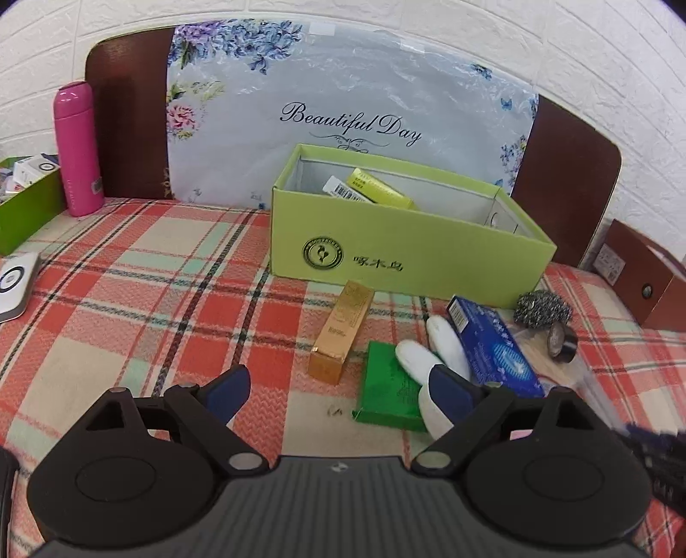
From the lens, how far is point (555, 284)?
1.246 feet

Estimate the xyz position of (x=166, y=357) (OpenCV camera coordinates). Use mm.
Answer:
(-127, 50, 208)

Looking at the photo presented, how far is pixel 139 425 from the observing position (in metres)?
0.067

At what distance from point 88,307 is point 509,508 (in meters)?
0.313

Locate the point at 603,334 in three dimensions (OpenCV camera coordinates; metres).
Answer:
(0.361, 0.060, 0.318)

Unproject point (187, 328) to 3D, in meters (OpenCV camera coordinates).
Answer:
(-0.120, 0.030, 0.233)

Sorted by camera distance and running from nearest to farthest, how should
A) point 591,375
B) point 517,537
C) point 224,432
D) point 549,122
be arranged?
point 517,537, point 224,432, point 591,375, point 549,122

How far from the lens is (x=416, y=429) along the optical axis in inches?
7.70

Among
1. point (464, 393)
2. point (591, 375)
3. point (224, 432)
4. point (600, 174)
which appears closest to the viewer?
point (224, 432)

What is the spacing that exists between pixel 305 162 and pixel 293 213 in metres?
0.156

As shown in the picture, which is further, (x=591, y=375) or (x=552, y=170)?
(x=552, y=170)

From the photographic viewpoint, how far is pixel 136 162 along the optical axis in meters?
0.367

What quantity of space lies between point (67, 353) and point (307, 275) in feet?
0.749

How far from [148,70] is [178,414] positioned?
43.9 centimetres

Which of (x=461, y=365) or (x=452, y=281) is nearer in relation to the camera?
(x=461, y=365)

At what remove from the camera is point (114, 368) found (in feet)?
0.616

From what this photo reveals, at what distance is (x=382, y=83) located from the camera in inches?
12.48

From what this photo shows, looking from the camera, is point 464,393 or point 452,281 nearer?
point 464,393

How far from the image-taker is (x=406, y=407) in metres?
0.193

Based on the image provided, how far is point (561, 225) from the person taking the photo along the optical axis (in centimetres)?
41.9

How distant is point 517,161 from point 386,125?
0.629 feet

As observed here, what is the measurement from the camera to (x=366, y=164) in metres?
0.377

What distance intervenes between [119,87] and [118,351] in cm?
36.9
